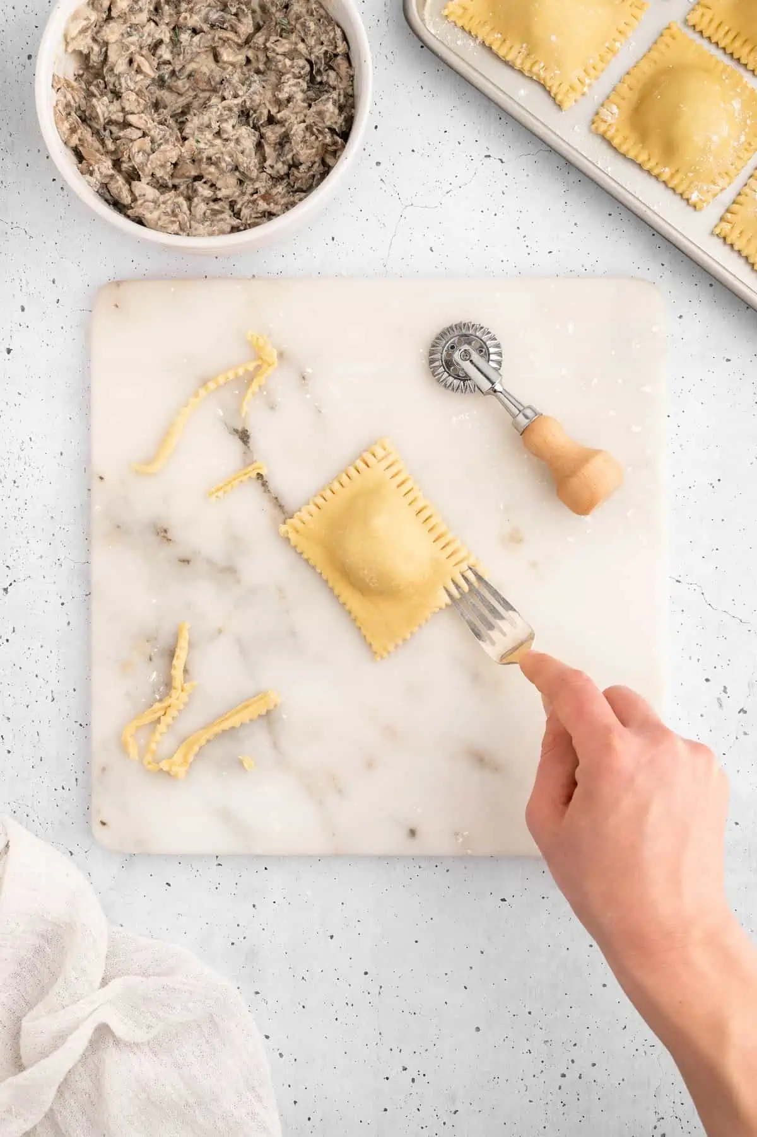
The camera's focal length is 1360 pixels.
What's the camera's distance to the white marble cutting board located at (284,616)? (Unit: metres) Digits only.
0.732

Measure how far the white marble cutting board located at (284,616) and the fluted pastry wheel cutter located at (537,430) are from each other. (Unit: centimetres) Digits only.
16.8

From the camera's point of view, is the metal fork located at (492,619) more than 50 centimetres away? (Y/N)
Y

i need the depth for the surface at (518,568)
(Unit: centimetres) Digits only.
72.7

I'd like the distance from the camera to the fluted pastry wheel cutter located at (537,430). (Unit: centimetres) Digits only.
70.0

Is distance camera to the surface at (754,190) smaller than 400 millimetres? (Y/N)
N

